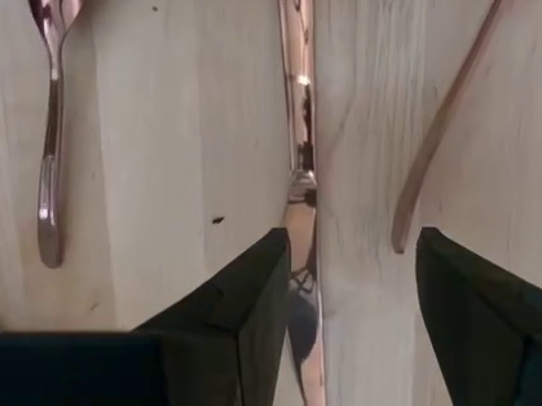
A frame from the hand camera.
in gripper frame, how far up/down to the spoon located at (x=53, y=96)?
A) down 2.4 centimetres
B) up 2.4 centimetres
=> B
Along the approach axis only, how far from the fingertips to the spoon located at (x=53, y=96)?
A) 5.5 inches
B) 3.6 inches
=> B
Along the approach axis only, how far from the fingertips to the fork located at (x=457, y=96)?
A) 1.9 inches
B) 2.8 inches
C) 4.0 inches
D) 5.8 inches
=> B
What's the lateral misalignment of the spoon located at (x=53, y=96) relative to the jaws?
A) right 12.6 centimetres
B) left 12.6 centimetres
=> B
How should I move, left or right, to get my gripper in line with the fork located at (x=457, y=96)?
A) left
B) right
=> B
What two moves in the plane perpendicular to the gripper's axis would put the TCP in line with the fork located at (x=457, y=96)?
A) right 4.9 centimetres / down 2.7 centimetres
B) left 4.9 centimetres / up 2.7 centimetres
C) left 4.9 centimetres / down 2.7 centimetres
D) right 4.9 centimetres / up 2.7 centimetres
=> D
